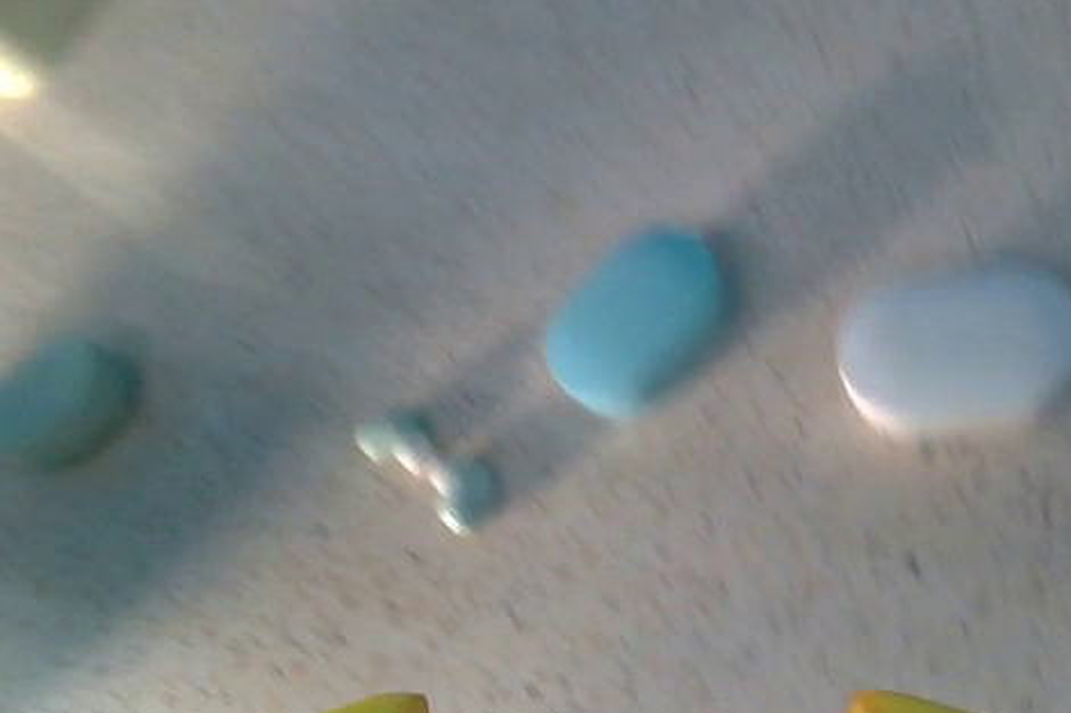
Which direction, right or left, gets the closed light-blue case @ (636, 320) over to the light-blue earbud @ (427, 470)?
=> Left.
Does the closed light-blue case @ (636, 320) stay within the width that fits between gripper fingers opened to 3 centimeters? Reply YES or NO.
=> NO.
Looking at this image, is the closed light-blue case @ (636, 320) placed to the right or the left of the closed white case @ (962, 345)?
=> Left.
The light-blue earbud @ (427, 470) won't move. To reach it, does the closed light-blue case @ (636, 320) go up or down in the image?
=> Down.
